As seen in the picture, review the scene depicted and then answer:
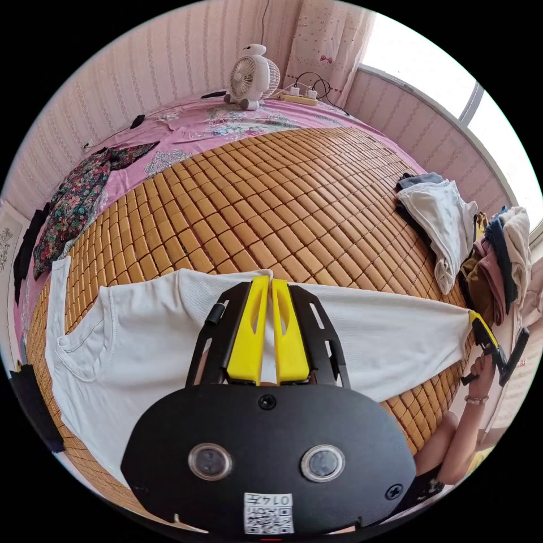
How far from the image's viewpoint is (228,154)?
26.5 cm

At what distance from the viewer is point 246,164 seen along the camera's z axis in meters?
0.254

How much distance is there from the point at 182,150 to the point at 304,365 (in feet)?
1.512

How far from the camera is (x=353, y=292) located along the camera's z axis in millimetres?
187

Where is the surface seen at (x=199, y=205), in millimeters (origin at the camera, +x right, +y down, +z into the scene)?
(-113, -108, 212)

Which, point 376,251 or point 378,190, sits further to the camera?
point 378,190

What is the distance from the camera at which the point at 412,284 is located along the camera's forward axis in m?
0.204

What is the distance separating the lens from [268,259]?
0.194 meters

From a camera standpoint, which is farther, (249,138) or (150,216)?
(249,138)

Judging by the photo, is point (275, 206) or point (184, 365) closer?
point (184, 365)

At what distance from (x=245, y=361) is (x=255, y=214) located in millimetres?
196

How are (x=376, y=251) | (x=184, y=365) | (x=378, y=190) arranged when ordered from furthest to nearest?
(x=378, y=190), (x=376, y=251), (x=184, y=365)

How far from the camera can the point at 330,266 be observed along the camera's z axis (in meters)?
0.200

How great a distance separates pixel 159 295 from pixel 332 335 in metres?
0.178

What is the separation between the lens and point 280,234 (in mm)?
207

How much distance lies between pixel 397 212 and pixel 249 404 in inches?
15.32

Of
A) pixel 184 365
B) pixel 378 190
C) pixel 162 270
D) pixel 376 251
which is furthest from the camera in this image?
pixel 378 190

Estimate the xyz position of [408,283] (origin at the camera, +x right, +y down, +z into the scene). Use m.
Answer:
(0.219, 0.012, 0.203)

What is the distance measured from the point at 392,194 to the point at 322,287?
1.000ft

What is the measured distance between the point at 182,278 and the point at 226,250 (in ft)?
0.210

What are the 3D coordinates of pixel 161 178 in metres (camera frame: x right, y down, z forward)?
(-0.223, -0.193, 0.230)

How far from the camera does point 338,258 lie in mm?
205

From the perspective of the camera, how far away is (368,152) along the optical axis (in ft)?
1.115
